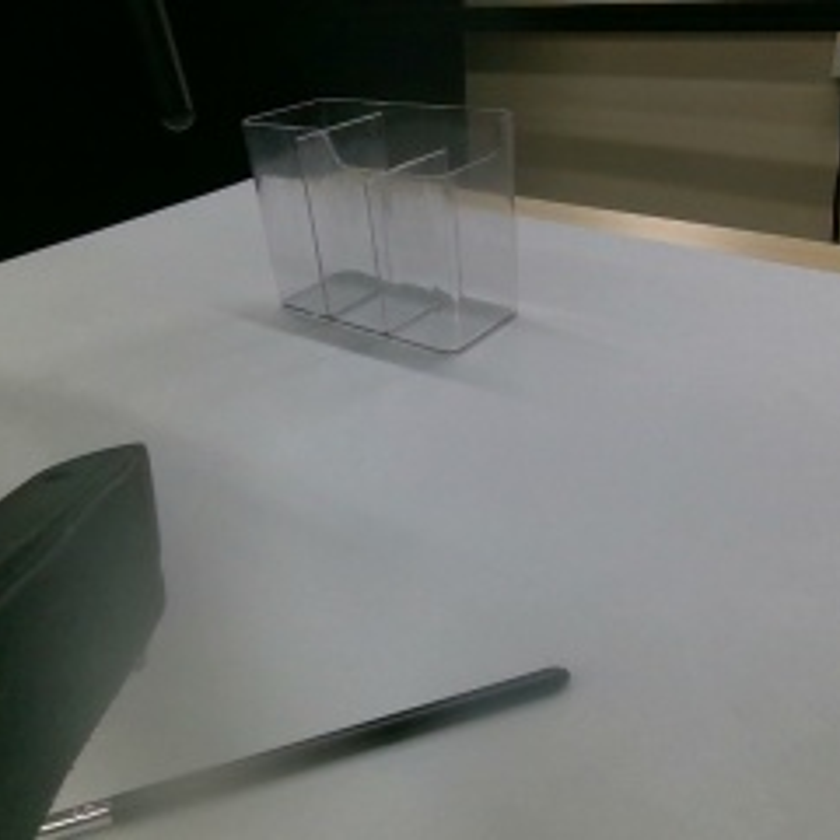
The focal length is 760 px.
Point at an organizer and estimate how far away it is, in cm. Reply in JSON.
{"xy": [383, 176], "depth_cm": 33.0}
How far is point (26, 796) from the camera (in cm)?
6.2
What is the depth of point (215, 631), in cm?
22.5
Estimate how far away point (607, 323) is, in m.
0.376
